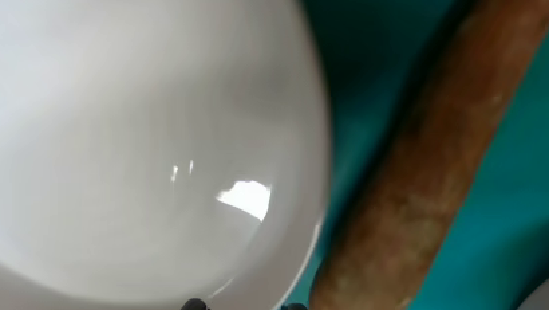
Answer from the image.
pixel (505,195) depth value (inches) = 5
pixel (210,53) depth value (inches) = 5
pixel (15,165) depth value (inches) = 6
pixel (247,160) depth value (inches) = 5
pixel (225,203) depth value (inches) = 6
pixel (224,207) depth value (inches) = 6
